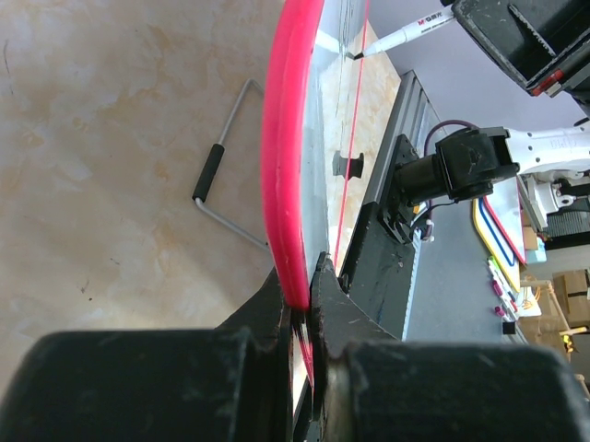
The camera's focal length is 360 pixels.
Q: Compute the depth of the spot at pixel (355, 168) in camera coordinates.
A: The camera is 45.4 cm from the spot at pixel (355, 168).
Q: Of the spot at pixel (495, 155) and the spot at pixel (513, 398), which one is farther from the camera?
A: My answer is the spot at pixel (495, 155).
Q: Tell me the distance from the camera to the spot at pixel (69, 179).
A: I'd estimate 21.1 cm.
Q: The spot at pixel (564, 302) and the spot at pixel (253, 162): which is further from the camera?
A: It would be the spot at pixel (564, 302).
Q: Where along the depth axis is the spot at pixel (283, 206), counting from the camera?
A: Estimated at 7.8 cm.
